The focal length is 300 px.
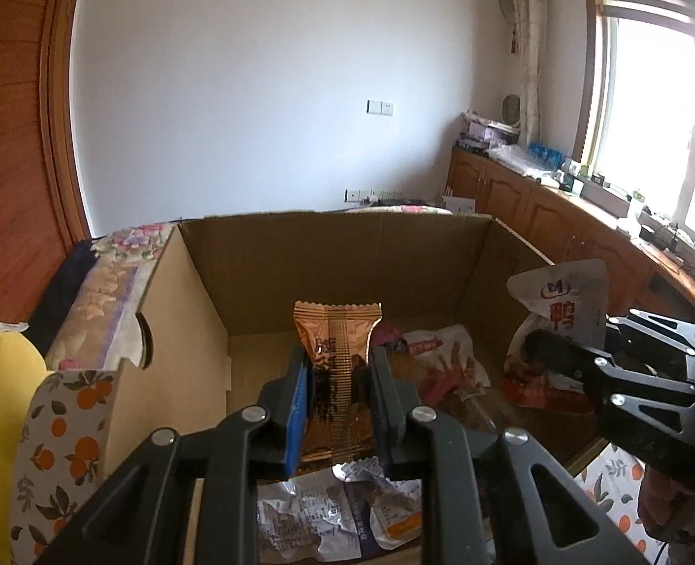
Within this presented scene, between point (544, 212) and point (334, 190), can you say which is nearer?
point (544, 212)

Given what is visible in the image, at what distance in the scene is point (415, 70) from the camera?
1.536 m

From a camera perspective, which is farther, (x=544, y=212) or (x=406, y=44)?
(x=406, y=44)

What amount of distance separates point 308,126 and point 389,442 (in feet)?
5.987

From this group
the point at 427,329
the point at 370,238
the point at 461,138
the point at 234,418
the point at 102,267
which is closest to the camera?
the point at 234,418

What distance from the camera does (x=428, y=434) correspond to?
0.072 metres

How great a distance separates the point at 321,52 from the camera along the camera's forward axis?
1.350 meters

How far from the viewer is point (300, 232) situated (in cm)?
24.2

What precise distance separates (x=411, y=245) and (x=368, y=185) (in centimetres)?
177.8

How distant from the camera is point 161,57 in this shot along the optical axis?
107.3cm

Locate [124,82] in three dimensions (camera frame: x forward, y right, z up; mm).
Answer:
(1068, -1246, 1122)

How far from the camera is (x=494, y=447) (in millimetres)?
68

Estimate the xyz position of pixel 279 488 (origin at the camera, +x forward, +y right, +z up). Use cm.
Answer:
(15.5, -4.2, -13.0)

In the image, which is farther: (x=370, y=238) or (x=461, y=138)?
(x=461, y=138)

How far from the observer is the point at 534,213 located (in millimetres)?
1359

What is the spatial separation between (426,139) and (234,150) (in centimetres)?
124.5

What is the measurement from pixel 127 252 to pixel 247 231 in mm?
827

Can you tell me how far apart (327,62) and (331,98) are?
0.750 ft

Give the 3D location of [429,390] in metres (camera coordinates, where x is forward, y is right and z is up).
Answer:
(0.220, 0.064, -0.084)

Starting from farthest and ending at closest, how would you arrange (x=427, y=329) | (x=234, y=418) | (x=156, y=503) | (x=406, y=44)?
(x=406, y=44), (x=427, y=329), (x=234, y=418), (x=156, y=503)

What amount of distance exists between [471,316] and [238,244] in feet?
0.849

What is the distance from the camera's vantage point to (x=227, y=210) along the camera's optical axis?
5.795 ft

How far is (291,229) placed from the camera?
0.781 feet
